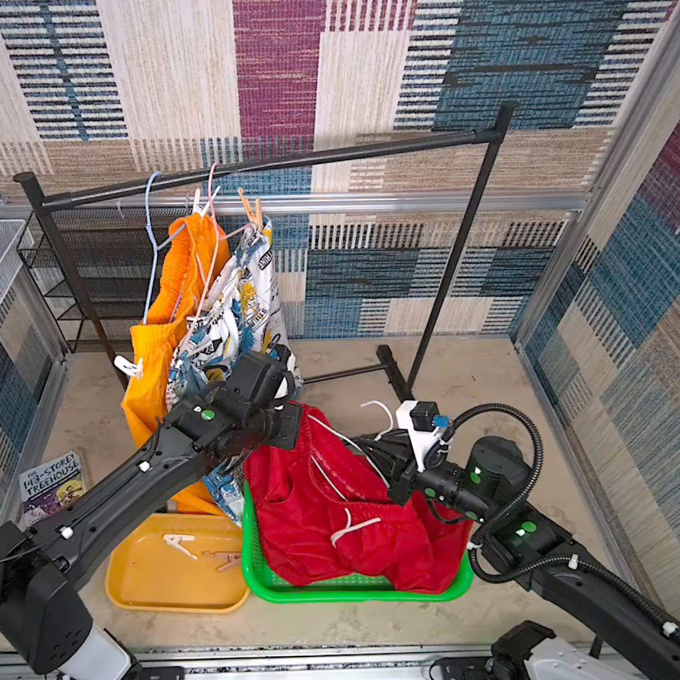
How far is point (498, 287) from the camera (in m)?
1.158
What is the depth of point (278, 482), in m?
0.807
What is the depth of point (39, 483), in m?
0.959
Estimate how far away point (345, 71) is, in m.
0.793
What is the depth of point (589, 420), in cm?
101.6
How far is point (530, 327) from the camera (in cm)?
121.5
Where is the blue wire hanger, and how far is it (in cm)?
(157, 247), 65.4 cm
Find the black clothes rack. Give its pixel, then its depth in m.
(45, 196), 0.587 m
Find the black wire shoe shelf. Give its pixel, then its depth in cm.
(102, 242), 104.3 cm
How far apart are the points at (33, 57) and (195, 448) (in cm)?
70.0
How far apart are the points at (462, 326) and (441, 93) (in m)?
0.582
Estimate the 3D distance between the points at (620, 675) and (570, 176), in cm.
85.9
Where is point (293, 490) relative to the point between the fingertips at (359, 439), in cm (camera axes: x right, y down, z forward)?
-9.6, 9.3, 7.8
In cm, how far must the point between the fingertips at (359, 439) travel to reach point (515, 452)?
22.0
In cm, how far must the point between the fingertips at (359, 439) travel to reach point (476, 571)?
23.4
